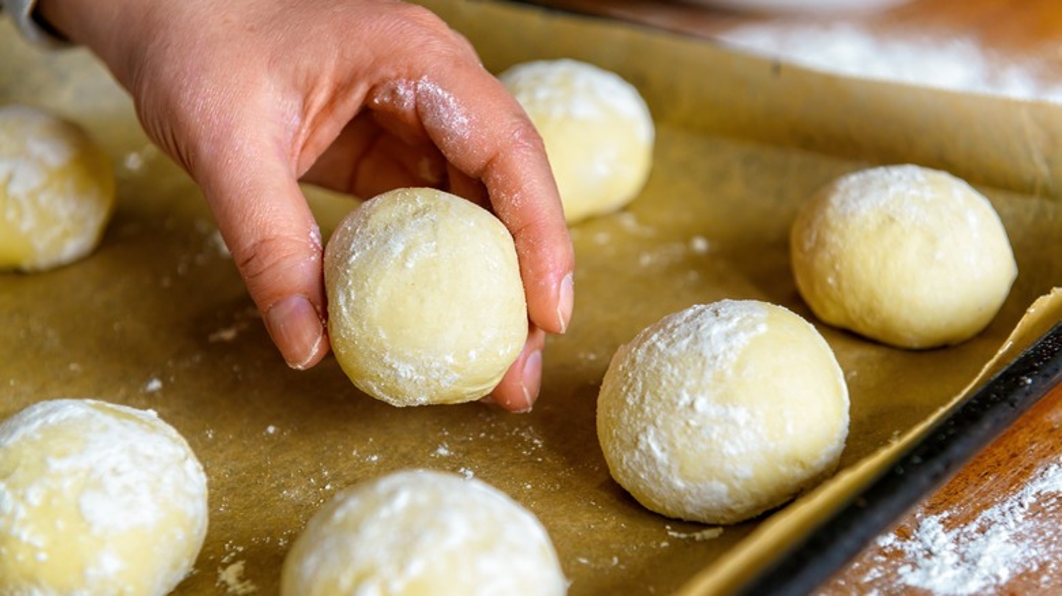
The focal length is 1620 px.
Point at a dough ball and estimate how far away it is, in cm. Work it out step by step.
Location: (723, 412)
Endpoints: (601, 440), (843, 383)
Apparent size = sqrt((843 - 601)^2 + (440 - 383)^2) = 249 px
Physical size ≈ 5.8 cm
Distance from the camera = focal length * physical size / apparent size = 1620 * 5.8 / 249 = 37.7 cm
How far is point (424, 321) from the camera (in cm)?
37.9
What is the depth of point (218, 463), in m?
0.416
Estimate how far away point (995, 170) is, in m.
0.493
